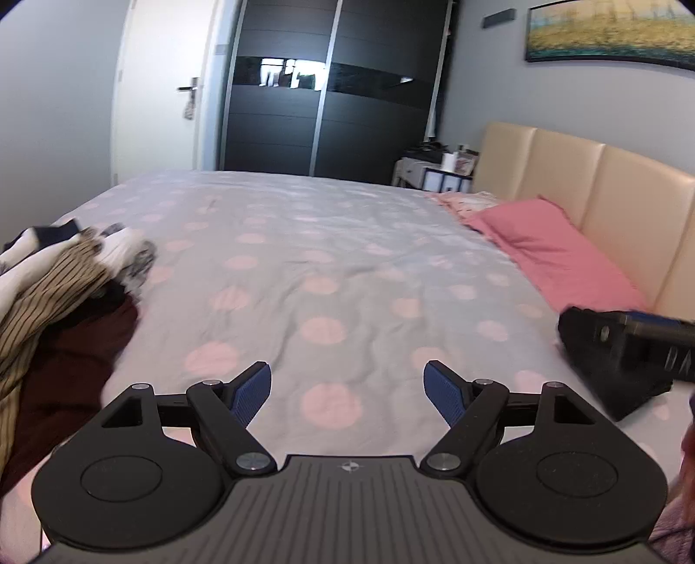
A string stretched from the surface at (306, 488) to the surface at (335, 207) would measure 46.8 in.
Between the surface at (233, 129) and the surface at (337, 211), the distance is 69.4 in.
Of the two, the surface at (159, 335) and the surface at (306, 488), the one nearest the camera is the surface at (306, 488).
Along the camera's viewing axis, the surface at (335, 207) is 46.8 in out.
